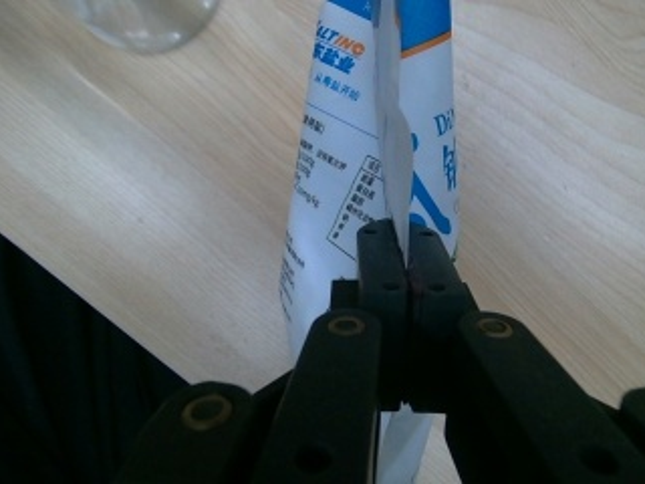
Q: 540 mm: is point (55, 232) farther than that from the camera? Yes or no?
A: No.
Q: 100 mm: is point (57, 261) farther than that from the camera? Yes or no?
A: Yes.
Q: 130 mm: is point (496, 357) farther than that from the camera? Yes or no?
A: No.
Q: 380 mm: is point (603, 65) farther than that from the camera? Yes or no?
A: No.
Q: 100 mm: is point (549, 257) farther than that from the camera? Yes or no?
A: Yes.
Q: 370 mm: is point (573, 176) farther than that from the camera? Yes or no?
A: No.
